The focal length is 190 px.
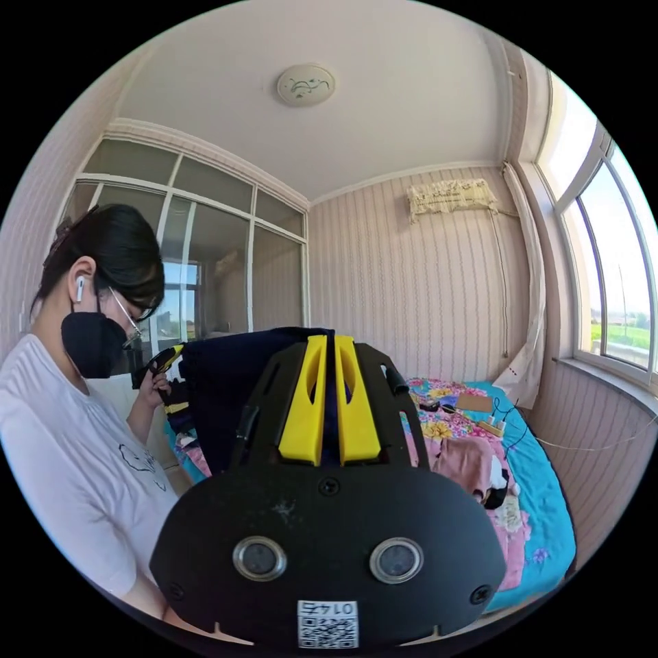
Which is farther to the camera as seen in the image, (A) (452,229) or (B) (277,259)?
(B) (277,259)

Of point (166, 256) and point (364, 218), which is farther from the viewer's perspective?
point (364, 218)

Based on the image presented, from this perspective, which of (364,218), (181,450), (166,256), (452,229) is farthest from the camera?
(364,218)

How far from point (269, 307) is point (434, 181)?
86.57 inches

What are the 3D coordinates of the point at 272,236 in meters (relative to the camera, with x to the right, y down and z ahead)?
(-0.620, -1.067, 1.836)

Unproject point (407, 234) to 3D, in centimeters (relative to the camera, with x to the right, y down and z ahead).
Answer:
(75.8, -101.5, 165.3)

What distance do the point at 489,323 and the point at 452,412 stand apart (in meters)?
0.929

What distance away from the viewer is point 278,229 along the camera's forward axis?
5.944ft

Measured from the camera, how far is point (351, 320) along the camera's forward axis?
6.916ft

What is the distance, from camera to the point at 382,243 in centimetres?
180.0

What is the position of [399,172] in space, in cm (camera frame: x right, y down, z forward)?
(72.9, -174.6, 152.0)

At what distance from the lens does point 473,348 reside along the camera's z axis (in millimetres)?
1479

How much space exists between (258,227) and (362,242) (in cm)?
109.1

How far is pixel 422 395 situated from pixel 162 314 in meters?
2.032

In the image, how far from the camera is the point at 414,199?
143.7 centimetres

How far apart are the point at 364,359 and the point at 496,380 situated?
1.851 m

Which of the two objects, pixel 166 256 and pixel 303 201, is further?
pixel 303 201

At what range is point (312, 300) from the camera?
2.335m

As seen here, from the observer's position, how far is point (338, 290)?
214.2cm

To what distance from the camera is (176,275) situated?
1100 millimetres

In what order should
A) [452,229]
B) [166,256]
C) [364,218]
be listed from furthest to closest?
[364,218] → [452,229] → [166,256]

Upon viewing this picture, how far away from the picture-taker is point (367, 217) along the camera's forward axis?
72.13 inches

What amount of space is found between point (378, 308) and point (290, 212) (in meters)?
1.513
